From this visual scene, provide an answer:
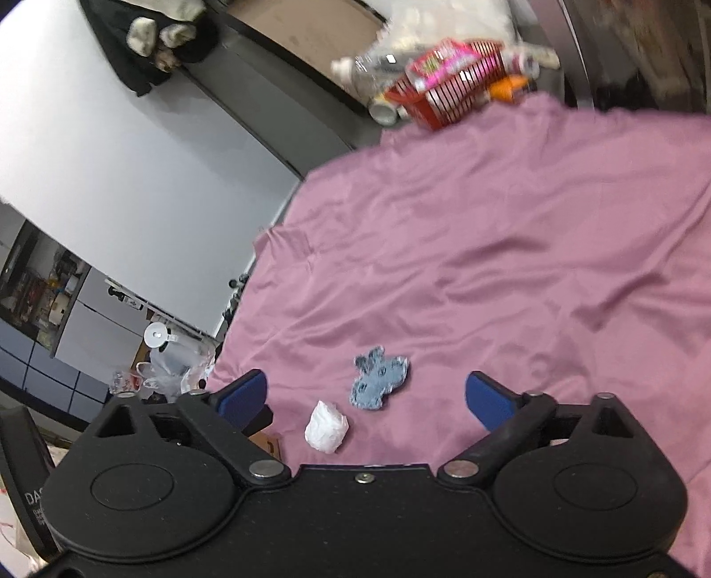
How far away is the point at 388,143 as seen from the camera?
53.5cm

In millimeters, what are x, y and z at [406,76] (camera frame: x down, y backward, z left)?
(-387, -498, -75)

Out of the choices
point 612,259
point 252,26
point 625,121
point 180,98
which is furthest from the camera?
point 180,98

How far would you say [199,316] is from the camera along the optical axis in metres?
1.332

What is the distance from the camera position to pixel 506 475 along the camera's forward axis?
0.170 ft

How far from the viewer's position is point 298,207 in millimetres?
582

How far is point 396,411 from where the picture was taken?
0.279 metres

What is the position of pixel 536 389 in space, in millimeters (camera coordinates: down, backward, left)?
(69, -209, -123)

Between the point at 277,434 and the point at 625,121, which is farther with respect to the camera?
the point at 277,434

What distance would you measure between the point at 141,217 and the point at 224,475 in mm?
1406

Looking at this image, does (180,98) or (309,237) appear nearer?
(309,237)

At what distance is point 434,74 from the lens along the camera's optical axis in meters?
0.468

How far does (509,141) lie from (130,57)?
1320mm

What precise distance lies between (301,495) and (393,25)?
0.881m

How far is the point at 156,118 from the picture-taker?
1051 millimetres

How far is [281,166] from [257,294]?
122.3cm

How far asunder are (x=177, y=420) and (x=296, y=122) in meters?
1.409

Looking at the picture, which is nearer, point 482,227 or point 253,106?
point 482,227

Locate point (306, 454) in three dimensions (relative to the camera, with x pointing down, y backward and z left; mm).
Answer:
(173, -325, 63)

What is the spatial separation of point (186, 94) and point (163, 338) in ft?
3.546

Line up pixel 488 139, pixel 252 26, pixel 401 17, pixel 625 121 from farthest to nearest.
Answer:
pixel 401 17
pixel 252 26
pixel 488 139
pixel 625 121

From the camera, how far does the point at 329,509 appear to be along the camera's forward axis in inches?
1.85

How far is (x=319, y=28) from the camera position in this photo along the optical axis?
59.6cm
